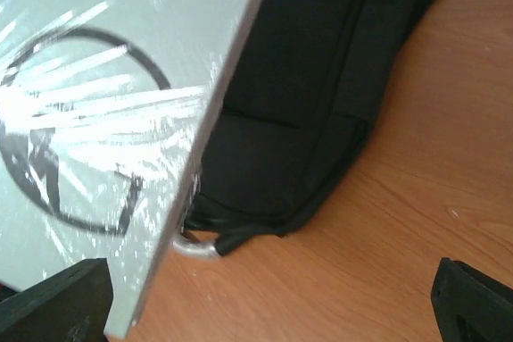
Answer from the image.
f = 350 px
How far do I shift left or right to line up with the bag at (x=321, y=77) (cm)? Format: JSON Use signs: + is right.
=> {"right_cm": 4.9}
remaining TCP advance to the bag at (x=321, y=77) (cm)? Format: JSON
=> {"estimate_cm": 29.1}
